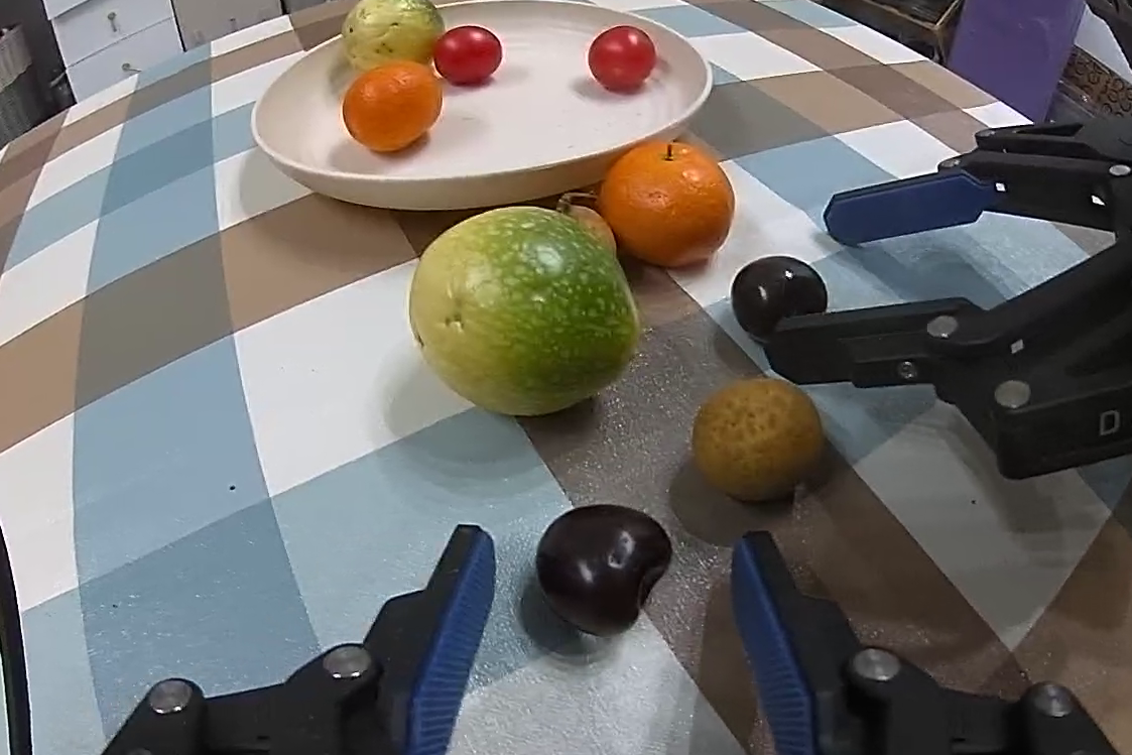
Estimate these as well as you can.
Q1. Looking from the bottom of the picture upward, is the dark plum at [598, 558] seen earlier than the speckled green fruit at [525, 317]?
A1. yes

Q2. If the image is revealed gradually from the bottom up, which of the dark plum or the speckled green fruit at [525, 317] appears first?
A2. the dark plum

